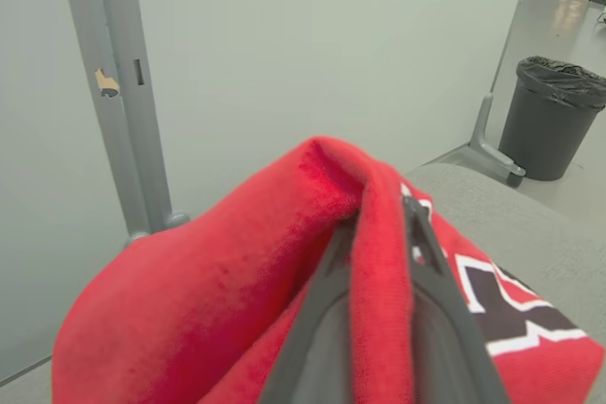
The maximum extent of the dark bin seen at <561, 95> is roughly 35.0 cm.
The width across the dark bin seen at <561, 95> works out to 24.1 cm.
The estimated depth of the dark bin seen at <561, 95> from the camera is 123.8 cm.
